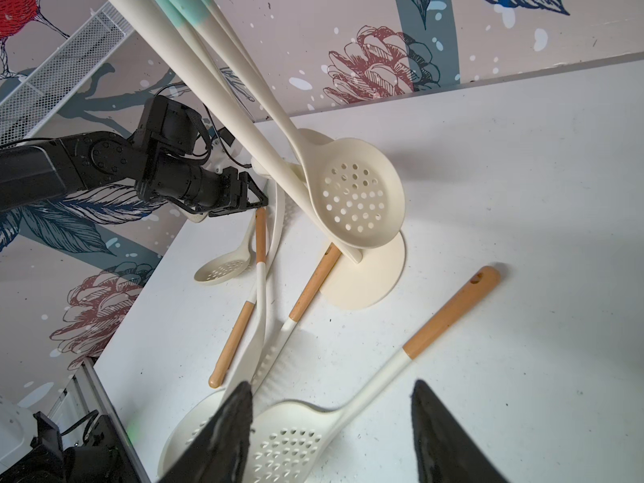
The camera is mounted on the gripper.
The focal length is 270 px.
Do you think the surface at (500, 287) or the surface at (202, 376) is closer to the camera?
The surface at (500, 287).
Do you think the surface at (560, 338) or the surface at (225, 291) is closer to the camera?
The surface at (560, 338).
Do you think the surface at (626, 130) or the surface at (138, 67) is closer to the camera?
The surface at (626, 130).
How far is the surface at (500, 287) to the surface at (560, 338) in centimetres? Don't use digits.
Six centimetres.
